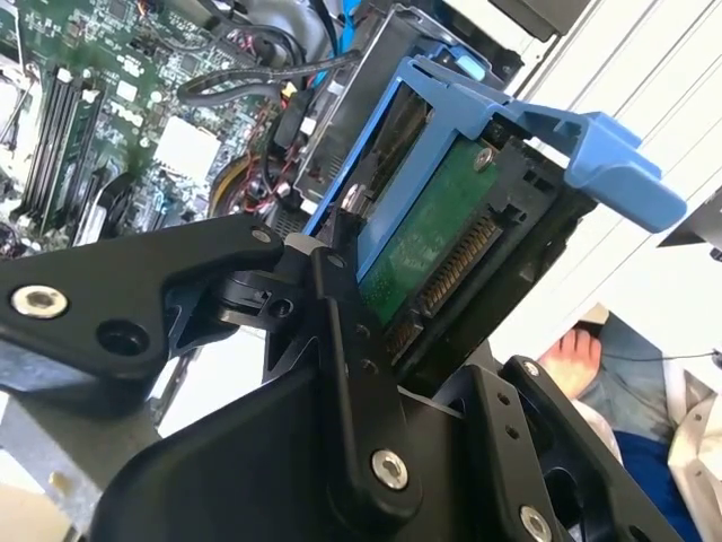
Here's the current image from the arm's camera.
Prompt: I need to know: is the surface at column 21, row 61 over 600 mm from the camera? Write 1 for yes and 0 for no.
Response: 0

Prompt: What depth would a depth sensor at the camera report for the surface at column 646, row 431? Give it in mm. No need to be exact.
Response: Approximately 837 mm.

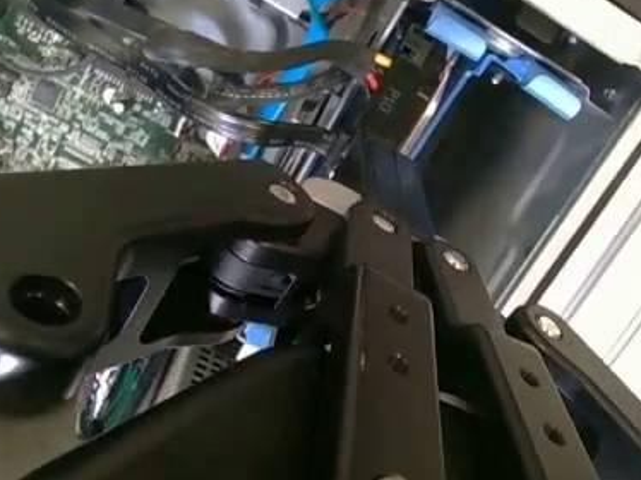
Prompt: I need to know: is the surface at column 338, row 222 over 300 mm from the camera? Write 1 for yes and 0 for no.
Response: 0

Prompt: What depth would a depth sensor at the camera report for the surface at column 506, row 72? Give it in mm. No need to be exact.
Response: Approximately 207 mm.

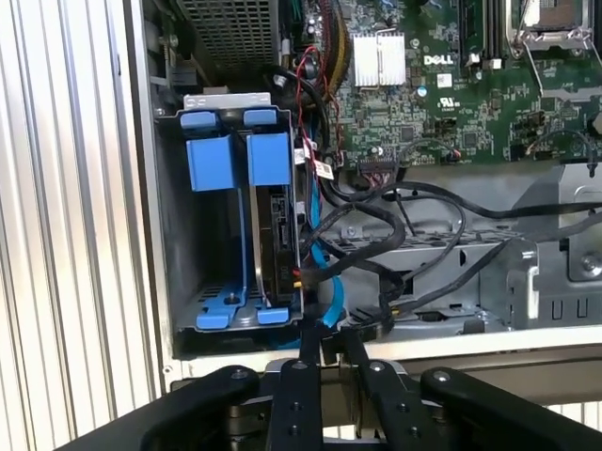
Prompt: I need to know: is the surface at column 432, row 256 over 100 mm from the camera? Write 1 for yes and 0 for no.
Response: 1

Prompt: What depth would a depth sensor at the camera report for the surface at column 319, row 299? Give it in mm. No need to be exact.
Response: Approximately 219 mm.

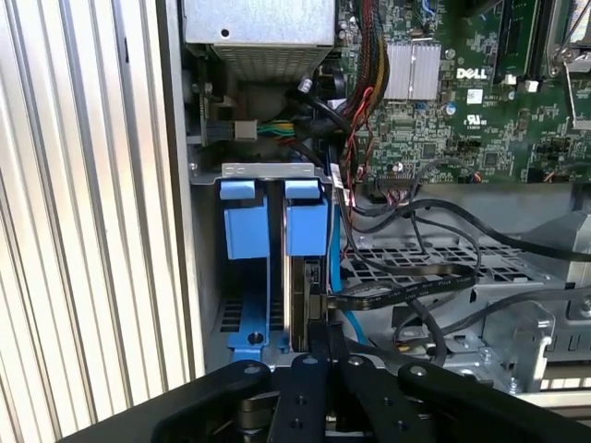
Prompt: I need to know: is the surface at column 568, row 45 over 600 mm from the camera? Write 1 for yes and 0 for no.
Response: 0

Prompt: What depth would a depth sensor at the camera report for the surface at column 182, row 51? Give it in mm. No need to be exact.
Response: Approximately 153 mm.

